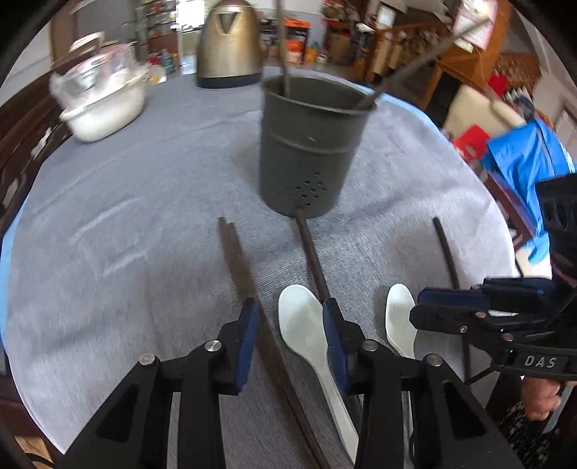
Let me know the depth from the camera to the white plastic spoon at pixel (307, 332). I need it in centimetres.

The white plastic spoon at pixel (307, 332) sits about 13.0 cm away.

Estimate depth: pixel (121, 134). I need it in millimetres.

The depth is 245 mm.

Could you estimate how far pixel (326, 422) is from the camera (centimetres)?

About 10.4 cm.

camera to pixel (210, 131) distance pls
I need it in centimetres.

About 24.9 cm.

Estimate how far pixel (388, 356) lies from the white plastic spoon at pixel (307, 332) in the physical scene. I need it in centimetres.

Just about 6.5 cm.

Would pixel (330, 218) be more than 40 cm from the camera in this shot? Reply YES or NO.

NO

